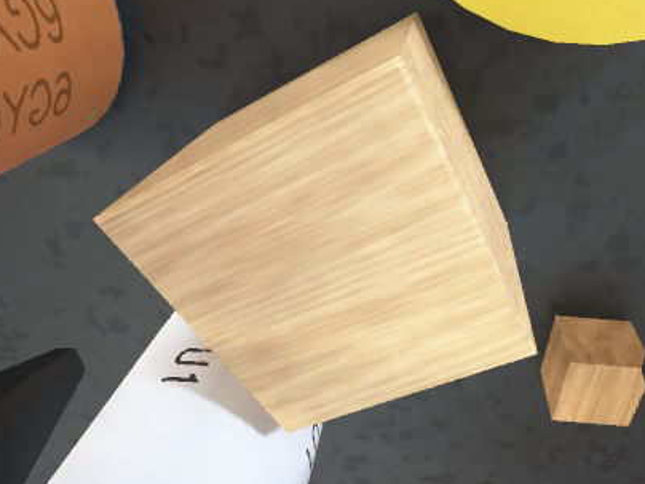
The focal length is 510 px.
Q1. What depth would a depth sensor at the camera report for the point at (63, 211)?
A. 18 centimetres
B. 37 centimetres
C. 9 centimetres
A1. A

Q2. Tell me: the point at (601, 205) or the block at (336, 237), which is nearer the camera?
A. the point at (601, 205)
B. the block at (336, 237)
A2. B

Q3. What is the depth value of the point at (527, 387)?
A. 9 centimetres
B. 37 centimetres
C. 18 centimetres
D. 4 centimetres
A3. C

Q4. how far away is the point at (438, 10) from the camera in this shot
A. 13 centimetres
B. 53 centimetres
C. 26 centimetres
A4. A

